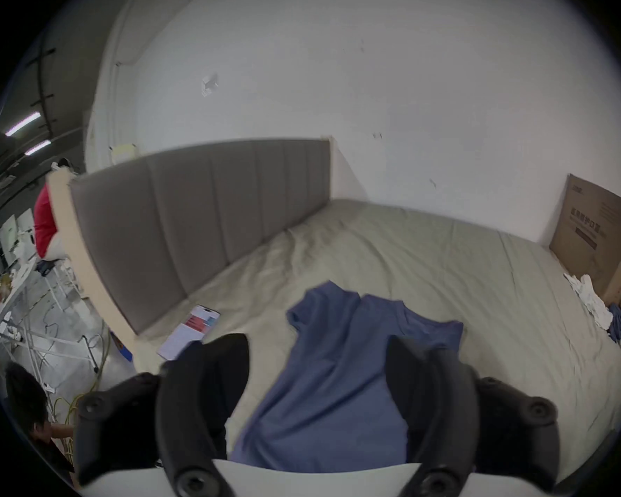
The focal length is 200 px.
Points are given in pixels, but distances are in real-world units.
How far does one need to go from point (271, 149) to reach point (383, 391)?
70.4 centimetres

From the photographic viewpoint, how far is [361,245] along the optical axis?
2.118 feet

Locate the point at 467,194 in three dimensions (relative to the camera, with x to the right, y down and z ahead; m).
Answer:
(0.849, -0.296, 0.828)

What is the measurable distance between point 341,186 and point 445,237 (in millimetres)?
684

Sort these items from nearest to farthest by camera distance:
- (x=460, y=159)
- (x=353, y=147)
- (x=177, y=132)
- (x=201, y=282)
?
(x=201, y=282), (x=460, y=159), (x=353, y=147), (x=177, y=132)

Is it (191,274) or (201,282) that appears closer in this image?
(191,274)

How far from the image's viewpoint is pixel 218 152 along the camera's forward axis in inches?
17.03

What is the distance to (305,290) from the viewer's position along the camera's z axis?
0.460 m

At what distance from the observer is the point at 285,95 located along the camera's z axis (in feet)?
3.375

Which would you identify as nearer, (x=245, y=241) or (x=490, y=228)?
(x=245, y=241)

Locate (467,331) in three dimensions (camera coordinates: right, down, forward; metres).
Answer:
(0.328, 0.175, 0.307)

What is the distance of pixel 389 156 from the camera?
37.74 inches

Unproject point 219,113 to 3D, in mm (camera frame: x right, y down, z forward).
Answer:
(-758, -1110, 1285)

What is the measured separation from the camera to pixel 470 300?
381 millimetres

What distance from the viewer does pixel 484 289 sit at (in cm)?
40.7

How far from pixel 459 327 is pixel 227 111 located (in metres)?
1.844

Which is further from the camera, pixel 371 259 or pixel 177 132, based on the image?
pixel 177 132

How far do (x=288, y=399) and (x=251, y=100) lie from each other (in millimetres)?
1607

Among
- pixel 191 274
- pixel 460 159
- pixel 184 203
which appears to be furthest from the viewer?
pixel 460 159

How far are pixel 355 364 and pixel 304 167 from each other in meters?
0.762

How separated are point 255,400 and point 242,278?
326 mm

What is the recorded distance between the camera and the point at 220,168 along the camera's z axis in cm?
44.9

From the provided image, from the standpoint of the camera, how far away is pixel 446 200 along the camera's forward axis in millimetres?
905
